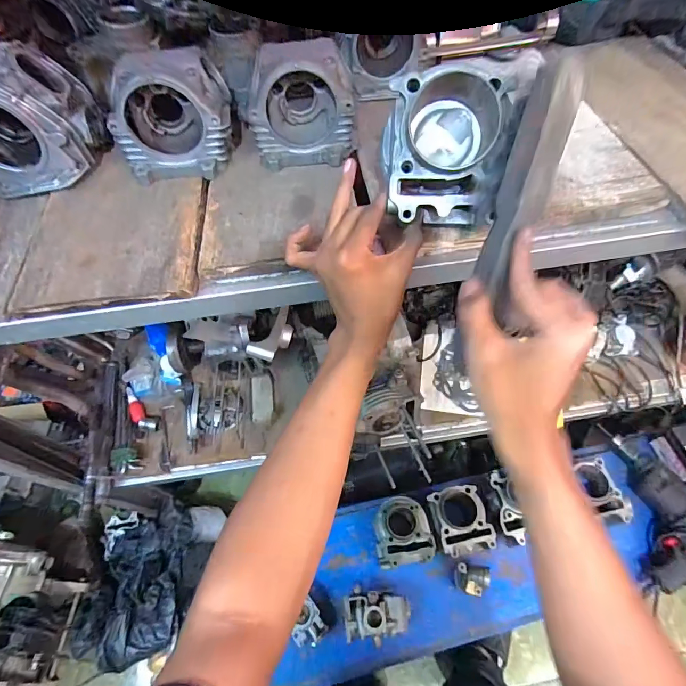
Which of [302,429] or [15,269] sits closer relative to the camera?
[302,429]

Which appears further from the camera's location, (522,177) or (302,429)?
(302,429)

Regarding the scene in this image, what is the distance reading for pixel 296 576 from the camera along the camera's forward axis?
1.002 feet

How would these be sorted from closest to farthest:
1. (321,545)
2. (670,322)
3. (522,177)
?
1. (522,177)
2. (321,545)
3. (670,322)

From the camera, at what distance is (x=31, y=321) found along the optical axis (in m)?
0.377

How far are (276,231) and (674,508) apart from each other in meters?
0.890

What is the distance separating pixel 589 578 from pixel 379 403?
1.508 ft

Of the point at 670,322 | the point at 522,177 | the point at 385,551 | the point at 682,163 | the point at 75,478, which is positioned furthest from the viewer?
the point at 670,322

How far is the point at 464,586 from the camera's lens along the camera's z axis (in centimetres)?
72.9

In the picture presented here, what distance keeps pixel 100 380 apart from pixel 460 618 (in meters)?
0.932

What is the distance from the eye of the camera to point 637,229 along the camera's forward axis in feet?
1.389

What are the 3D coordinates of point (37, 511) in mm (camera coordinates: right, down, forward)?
(-962, 528, 1258)

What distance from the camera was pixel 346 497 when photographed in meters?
1.186

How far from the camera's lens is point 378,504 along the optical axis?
809 mm

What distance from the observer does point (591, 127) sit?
0.494 meters

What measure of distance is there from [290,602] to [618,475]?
0.814 m

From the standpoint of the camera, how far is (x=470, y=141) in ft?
1.179

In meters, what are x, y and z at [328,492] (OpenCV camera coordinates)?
(-0.012, 0.124, 0.331)

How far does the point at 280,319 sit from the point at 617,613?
64.9cm

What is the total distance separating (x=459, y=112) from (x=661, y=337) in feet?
3.026

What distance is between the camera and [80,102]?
44.7 centimetres

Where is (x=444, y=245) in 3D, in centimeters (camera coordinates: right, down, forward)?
(10.5, -10.0, 41.2)

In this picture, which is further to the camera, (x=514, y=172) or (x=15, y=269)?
(x=15, y=269)
